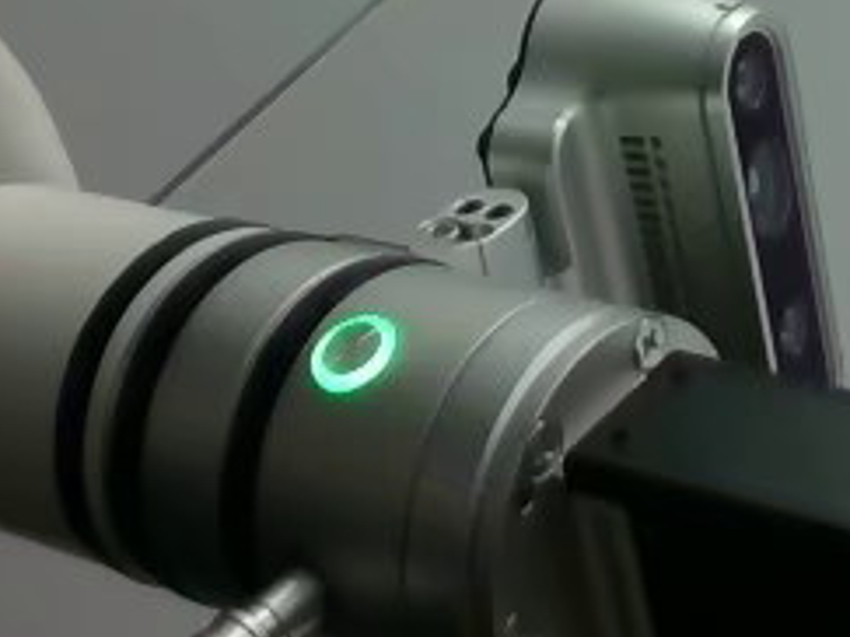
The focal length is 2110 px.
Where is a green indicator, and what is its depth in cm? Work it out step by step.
Pixel: (355, 351)
Edge pixels: (312, 374), (399, 331)
Size in the image = sqrt((399 - 312)^2 + (374 - 331)^2) = 97 px
Actual size: about 1.5 cm
Distance = focal length * actual size / size in the image = 2110 * 1.5 / 97 = 32.6 cm
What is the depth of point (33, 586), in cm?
65.1
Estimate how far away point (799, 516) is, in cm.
29.9
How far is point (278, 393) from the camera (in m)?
0.335
